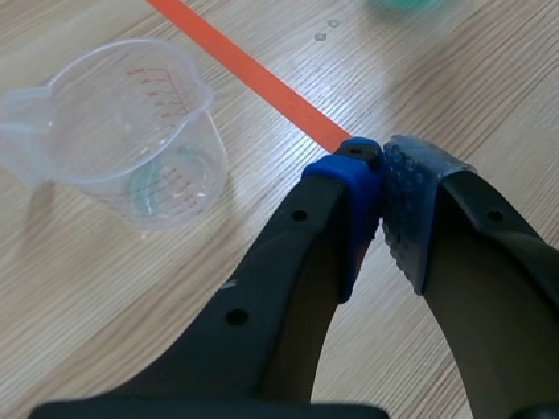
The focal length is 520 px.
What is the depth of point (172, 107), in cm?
33.3
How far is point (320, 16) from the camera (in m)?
0.425
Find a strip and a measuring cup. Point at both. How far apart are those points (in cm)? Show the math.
Strip: pixel (250, 72), depth: about 39.5 cm
Measuring cup: pixel (120, 128), depth: about 33.4 cm
Difference in the image plane: about 8.6 cm
Depth difference = 39.5 - 33.4 = 6.1 cm
Straight-line distance = sqrt(difference in the image plane^2 + depth difference^2) = sqrt(8.6^2 + 6.1^2) = 10.5 cm
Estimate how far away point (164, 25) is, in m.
0.427
